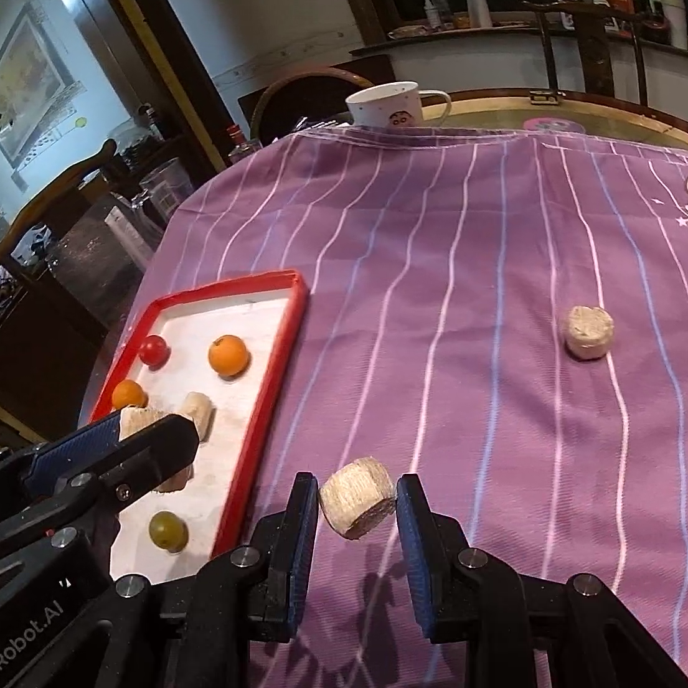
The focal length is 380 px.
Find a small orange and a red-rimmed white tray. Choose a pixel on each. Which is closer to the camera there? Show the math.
Small orange: pixel (228, 355), depth ≈ 29.5 cm
Red-rimmed white tray: pixel (259, 307), depth ≈ 35.5 cm
Comparison: 29.5 < 35.5
Closer to the camera: small orange
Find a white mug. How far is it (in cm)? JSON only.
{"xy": [384, 105], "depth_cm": 39.1}
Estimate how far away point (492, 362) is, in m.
0.241
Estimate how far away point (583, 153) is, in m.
0.351
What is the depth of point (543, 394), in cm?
21.7
